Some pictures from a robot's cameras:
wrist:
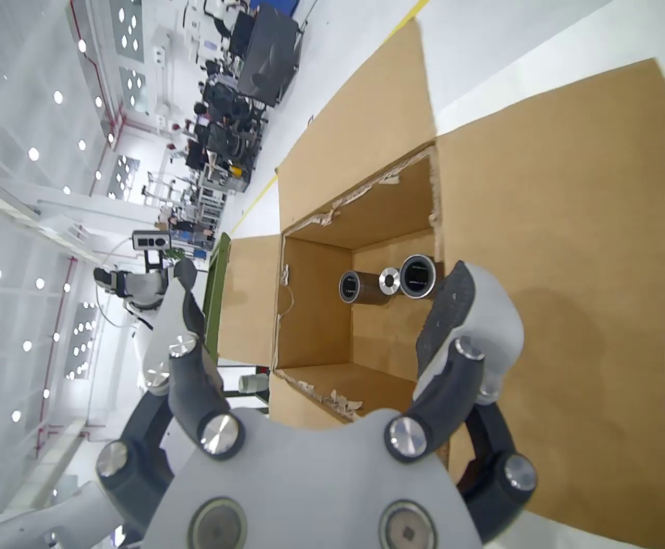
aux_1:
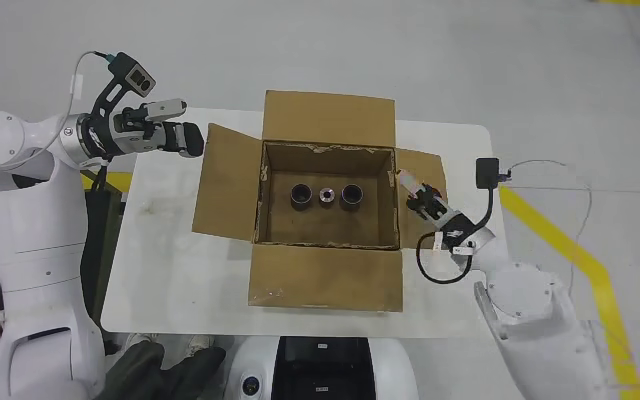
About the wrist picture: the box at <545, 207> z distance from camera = 11.5 cm
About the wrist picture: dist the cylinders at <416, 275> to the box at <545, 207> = 18.6 cm
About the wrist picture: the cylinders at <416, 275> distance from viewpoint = 29.6 cm
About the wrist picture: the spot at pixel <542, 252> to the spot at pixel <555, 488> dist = 10.9 cm
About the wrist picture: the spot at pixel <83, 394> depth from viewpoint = 461.3 cm
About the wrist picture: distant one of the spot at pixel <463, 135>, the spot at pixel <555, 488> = The spot at pixel <463, 135>
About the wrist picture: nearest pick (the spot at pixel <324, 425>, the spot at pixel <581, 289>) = The spot at pixel <581, 289>
